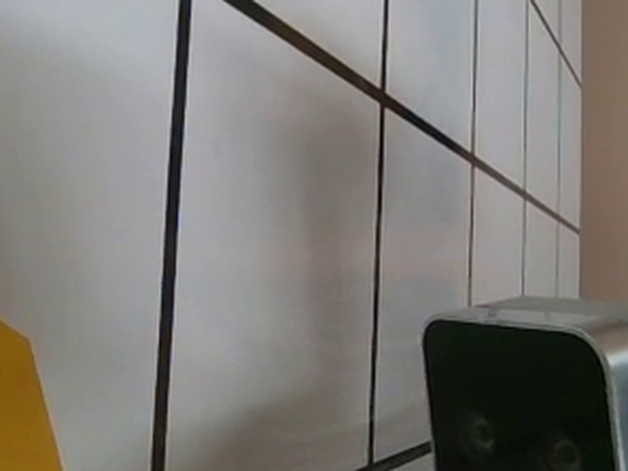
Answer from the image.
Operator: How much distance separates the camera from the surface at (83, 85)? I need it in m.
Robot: 0.118
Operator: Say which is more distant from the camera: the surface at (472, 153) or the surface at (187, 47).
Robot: surface at (472, 153)
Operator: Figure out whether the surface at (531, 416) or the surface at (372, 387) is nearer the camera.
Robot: surface at (531, 416)
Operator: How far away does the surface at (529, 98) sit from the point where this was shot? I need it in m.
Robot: 0.426
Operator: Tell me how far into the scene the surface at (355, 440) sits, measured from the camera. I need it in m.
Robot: 0.216
